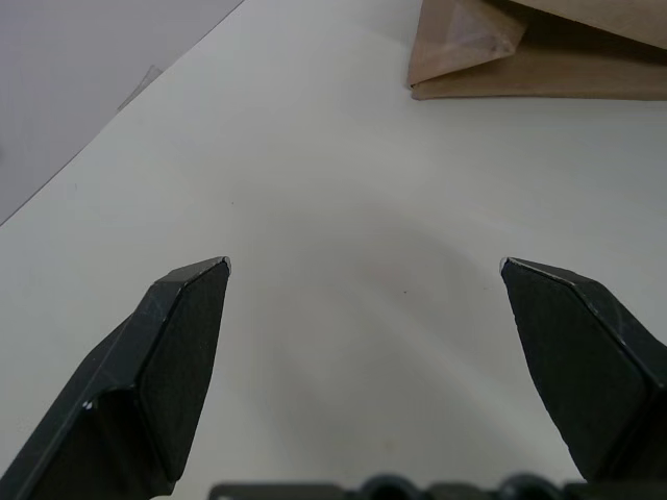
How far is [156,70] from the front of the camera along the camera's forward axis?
10.98 inches

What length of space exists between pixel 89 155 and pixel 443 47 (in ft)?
0.731

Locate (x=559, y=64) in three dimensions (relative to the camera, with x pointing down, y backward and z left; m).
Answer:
(-0.084, -0.181, -0.102)

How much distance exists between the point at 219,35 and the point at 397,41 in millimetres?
127

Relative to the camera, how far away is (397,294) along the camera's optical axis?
6.08 inches

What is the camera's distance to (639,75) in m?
0.170

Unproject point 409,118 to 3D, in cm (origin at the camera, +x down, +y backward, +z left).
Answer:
(-6.4, -19.6, -3.7)

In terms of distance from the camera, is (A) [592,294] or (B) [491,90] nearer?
(A) [592,294]

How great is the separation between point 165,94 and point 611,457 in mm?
287

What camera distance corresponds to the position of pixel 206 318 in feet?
0.281

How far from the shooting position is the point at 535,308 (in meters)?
0.088

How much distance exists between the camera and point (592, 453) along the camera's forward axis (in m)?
0.069

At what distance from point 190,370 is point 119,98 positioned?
10.55 inches

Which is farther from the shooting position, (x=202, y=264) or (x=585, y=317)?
(x=202, y=264)

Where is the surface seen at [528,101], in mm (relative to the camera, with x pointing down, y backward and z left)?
(-66, -180, -87)

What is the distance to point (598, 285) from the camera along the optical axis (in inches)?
2.98

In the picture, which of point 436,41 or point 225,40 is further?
point 225,40

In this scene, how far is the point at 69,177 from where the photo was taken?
0.259 m

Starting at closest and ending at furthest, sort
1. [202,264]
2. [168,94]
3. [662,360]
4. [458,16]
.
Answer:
[662,360], [202,264], [458,16], [168,94]

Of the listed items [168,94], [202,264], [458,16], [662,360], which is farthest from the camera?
[168,94]

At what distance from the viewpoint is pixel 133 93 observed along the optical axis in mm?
276

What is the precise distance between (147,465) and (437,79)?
7.65 inches

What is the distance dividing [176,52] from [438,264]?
9.42 inches
